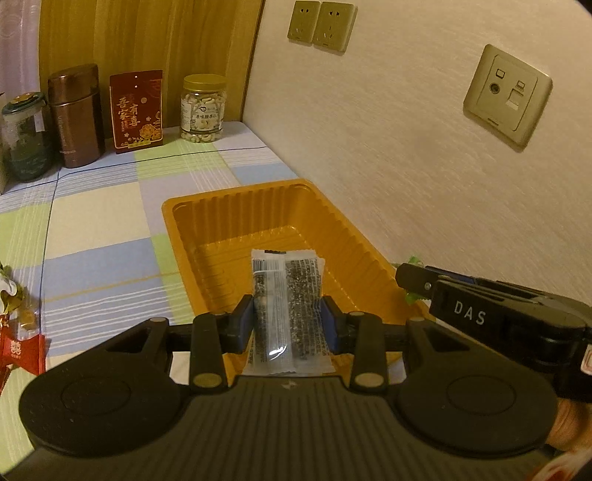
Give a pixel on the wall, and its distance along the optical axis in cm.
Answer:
[407, 167], 32.8 cm

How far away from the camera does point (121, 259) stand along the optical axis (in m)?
0.309

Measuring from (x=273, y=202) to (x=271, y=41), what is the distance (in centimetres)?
39.6

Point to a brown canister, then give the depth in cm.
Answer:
(76, 115), 36.4 cm

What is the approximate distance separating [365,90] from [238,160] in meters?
0.285

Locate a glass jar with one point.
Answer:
(24, 137)

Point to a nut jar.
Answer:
(202, 107)

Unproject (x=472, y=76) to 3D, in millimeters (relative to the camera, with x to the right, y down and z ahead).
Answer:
(200, -171, 214)

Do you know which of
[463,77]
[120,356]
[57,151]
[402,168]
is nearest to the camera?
[120,356]

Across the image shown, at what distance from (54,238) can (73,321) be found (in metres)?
0.154

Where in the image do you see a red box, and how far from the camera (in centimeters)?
(137, 111), 44.0 centimeters

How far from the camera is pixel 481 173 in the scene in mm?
243

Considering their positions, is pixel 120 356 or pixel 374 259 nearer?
pixel 120 356

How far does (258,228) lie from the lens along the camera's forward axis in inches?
15.24

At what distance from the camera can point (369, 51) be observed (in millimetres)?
319

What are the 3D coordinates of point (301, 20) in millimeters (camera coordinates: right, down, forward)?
(25, -398, 403)

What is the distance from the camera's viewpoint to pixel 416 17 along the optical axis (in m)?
0.239

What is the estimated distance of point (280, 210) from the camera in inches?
15.49

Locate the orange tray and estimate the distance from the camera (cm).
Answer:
[237, 222], 36.4 cm

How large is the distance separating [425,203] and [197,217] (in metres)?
0.284

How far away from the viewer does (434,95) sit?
0.868 feet

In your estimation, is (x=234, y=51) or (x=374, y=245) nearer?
(x=374, y=245)

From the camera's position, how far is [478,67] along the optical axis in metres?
0.202
